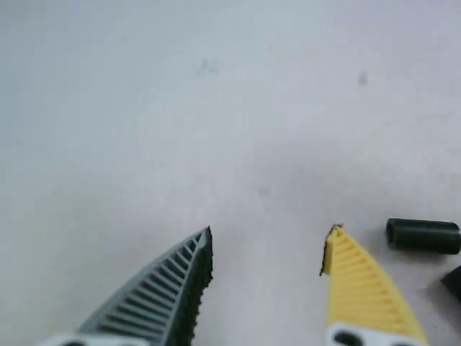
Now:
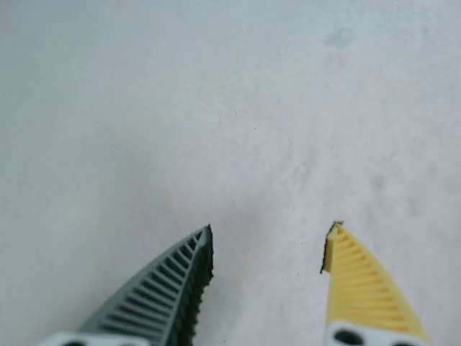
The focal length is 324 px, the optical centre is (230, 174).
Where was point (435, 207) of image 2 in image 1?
[313, 199]
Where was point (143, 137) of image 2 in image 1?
[37, 203]
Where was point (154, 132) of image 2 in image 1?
[48, 196]
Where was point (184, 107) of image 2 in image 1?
[75, 163]
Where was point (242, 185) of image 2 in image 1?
[143, 225]
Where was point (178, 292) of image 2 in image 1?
on the gripper
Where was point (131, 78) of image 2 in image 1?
[17, 148]
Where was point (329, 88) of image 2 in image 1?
[208, 115]
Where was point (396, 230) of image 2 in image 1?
[285, 227]
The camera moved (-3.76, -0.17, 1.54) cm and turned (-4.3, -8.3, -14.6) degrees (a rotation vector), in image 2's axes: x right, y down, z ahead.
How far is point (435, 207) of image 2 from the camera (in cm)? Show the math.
Same point in image 1: (313, 199)
Lens distortion: small
Corrected for the turn = (313, 199) rotated by (4.3, 8.3, 14.6) degrees = (358, 203)
Shift in x = 358 − 435 = -77 px
Pixels from centre = 358 − 230 = 128 px
Depth = (focal length × move right − pixels from centre × move ahead) ÷ shift = (324 × (-3.76) − 128 × 1.54) ÷ (-77) = (-1218.24 − 197.12) ÷ (-77) = -1415.36 ÷ (-77) = 18.4 cm
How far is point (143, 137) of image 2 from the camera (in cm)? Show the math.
Same point in image 1: (37, 203)
Lens distortion: small
Corrected for the turn = (37, 203) rotated by (4.3, 8.3, 14.6) degrees = (97, 137)
Shift in x = 97 − 143 = -46 px
Pixels from centre = 97 − 230 = -133 px
Depth = (focal length × move right − pixels from centre × move ahead) ÷ shift = (324 × (-3.76) − (-133) × 1.54) ÷ (-46) = (-1218.24 − (-204.82)) ÷ (-46) = -1013.42 ÷ (-46) = 22.0 cm
